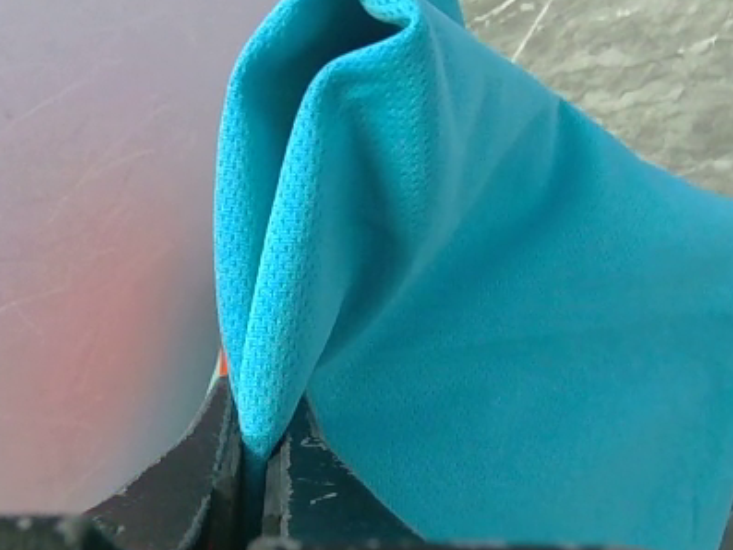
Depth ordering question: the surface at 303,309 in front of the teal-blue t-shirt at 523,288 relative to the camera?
Yes.
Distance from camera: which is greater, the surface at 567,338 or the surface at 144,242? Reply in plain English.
In terms of distance to the camera, between the surface at 567,338 and the surface at 144,242 the larger belongs to the surface at 144,242.
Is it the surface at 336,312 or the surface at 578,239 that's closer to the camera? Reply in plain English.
Between the surface at 578,239 and the surface at 336,312, the nearer to the camera turns out to be the surface at 336,312.
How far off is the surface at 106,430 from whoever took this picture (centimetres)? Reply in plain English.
From the viewpoint of this photo, the surface at 106,430 is 41.9cm away.
